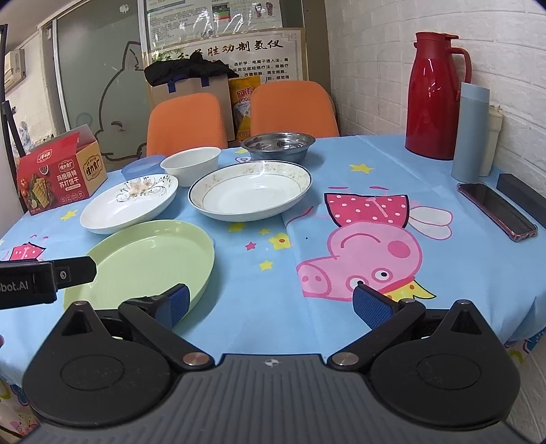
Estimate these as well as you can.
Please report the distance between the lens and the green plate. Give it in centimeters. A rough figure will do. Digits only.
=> 27
